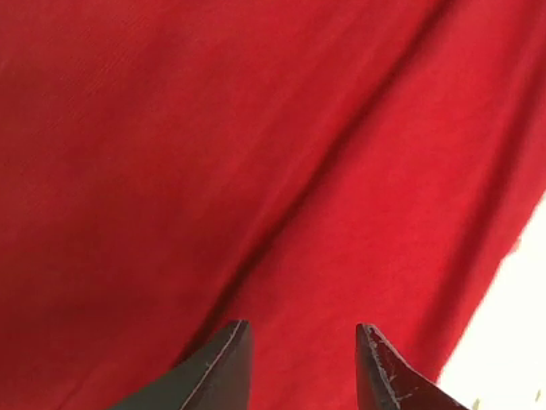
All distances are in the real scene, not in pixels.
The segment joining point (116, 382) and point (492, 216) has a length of 183 millimetres.
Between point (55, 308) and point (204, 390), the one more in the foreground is point (204, 390).
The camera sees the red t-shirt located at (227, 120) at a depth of 170 millimetres.
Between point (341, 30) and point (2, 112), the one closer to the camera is point (2, 112).
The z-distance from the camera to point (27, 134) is 143 millimetres.
